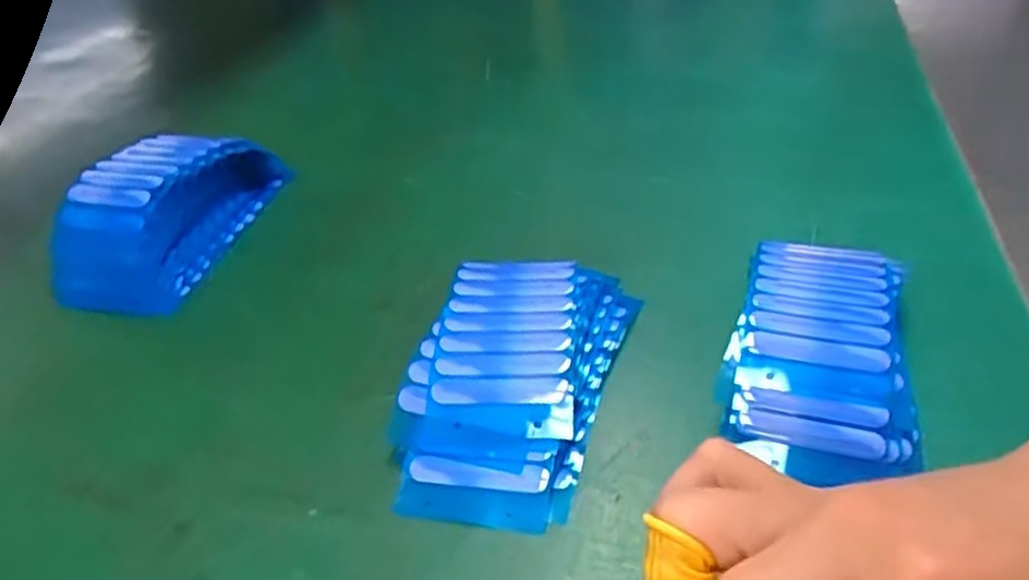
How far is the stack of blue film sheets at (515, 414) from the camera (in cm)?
32.9
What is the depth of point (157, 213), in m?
0.421
